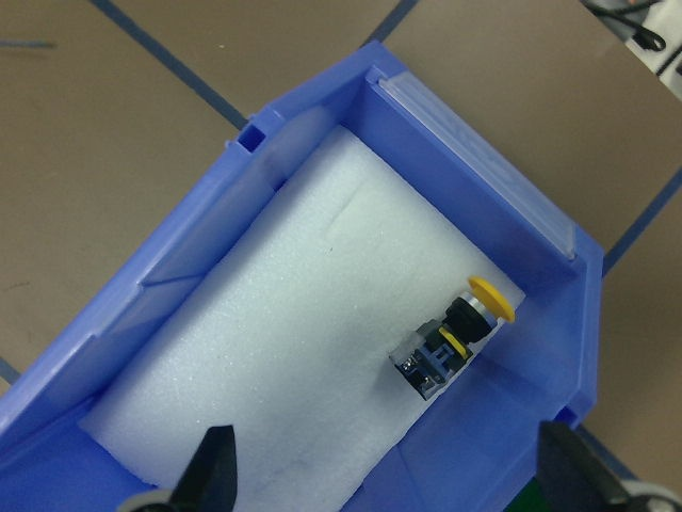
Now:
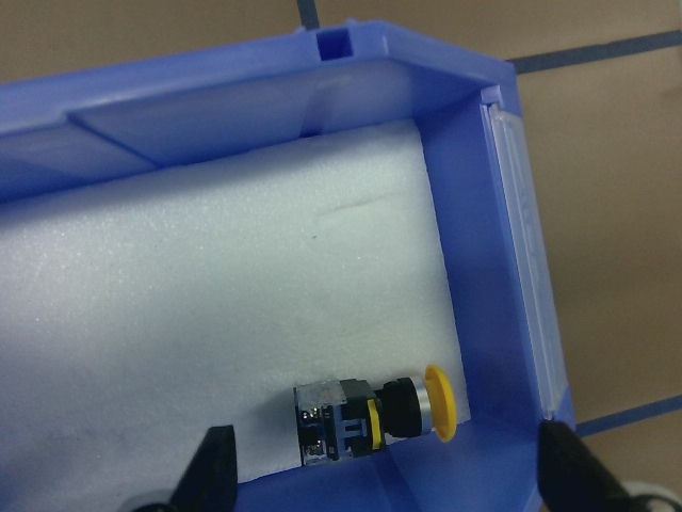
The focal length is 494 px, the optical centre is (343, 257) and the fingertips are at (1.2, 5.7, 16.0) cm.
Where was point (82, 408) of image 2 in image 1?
[263, 458]
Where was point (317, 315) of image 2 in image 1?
[369, 298]
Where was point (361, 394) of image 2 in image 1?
[432, 328]
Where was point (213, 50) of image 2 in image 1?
[191, 191]
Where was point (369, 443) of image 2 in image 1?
[459, 356]
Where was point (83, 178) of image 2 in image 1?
[165, 314]
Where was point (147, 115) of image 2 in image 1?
[181, 252]
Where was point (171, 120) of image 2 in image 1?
[194, 244]
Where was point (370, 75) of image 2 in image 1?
[285, 134]
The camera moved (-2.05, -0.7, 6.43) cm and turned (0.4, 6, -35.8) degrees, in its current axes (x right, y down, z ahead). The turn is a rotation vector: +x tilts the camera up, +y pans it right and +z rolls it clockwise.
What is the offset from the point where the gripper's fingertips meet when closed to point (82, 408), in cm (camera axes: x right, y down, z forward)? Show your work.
In image 1: (263, 458)
Lens distortion: small
Without the rotation = (263, 458) rotated by (-0.4, -6, 35.8) degrees = (103, 365)
Shift in y = 365 - 408 = -43 px
Pixels from centre = 365 - 257 = 108 px
Depth = (focal length * move down - pixels from centre * move ahead) / shift = (494 * (-0.7) - 108 * 6.43) / (-43) = (-345.8 - 694.44) / (-43) = -1040.24 / (-43) = 24.2 cm
Right of the camera = (x - centre x) * depth / focal length = (82 - 343) * 24.2 / 494 = -12.8 cm
Down from the camera = (y - centre y) * depth / focal length = (408 - 257) * 24.2 / 494 = 7.4 cm
Offset = (right, down, depth) - fingertips = (-12.8, 7.4, 24.2) - (1.2, 5.7, 16.0) = (-14.0, 1.7, 8.2) cm
Between the fingers? no
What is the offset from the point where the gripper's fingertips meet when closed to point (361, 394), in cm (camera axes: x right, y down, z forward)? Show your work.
In image 1: (432, 328)
Lens distortion: small
Without the rotation = (432, 328) rotated by (-0.4, -6, 35.8) degrees = (324, 354)
Shift in y = 354 - 394 = -40 px
Pixels from centre = 354 - 257 = 97 px
Depth = (focal length * move down - pixels from centre * move ahead) / shift = (494 * (-0.7) - 97 * 6.43) / (-40) = (-345.8 - 623.71) / (-40) = -969.51 / (-40) = 24.2 cm
Right of the camera = (x - centre x) * depth / focal length = (361 - 343) * 24.2 / 494 = 0.9 cm
Down from the camera = (y - centre y) * depth / focal length = (394 - 257) * 24.2 / 494 = 6.7 cm
Offset = (right, down, depth) - fingertips = (0.9, 6.7, 24.2) - (1.2, 5.7, 16.0) = (-0.3, 1.0, 8.2) cm
Between the fingers? no
